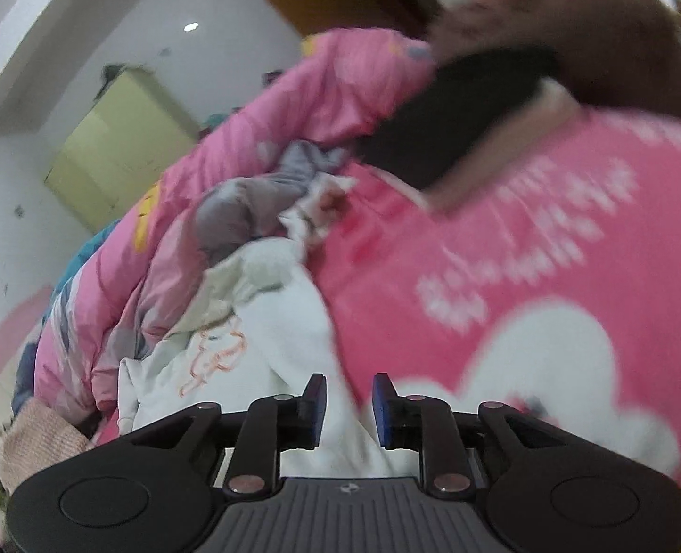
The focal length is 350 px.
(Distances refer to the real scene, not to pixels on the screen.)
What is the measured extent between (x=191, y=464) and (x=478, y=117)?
356 mm

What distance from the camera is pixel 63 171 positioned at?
189.7 centimetres

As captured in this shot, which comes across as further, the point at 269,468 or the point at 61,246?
the point at 61,246

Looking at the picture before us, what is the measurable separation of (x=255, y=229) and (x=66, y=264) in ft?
6.587

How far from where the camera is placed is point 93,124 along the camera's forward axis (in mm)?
1817

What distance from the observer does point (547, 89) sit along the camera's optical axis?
0.280m

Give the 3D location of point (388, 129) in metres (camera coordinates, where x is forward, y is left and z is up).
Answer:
(0.485, -0.069, 0.217)

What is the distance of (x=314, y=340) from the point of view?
31.8 centimetres

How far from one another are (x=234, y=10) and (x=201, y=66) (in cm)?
50.0

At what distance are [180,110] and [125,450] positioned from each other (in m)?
2.702

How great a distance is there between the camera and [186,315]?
556 millimetres

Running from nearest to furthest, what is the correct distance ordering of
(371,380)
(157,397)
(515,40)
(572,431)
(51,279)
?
(572,431) < (371,380) < (515,40) < (157,397) < (51,279)

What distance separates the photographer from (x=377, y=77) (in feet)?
1.990

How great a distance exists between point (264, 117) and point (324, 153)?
0.486 ft

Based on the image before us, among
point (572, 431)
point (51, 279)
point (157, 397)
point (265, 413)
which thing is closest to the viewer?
point (265, 413)

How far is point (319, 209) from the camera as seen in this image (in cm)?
53.0

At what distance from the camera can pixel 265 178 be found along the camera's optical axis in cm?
61.4

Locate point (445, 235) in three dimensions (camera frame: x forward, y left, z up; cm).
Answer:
(31.5, -9.6, 3.9)

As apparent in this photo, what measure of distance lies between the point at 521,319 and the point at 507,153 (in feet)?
0.635

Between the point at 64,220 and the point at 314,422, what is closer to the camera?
the point at 314,422

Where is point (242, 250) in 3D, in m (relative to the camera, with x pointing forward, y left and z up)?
(0.515, 0.147, 0.040)

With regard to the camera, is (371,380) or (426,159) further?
(426,159)

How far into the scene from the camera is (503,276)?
23.0 centimetres
